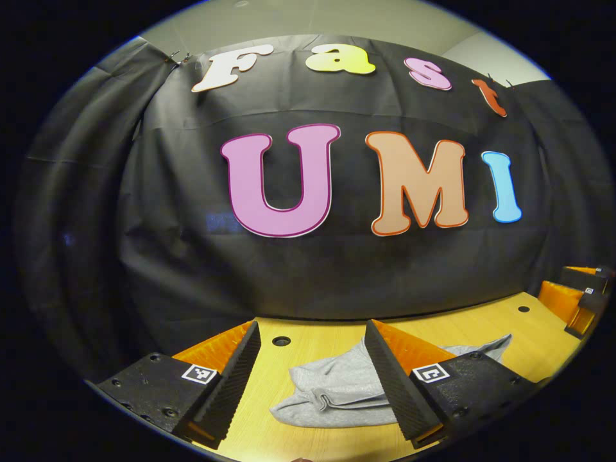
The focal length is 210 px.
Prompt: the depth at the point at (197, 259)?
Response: 53.6 centimetres

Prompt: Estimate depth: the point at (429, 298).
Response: 51.8 centimetres

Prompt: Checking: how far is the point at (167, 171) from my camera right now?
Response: 49.2 centimetres

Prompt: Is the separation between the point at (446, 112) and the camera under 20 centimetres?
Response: No

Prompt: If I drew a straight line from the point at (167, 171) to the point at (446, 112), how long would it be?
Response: 90.5 centimetres

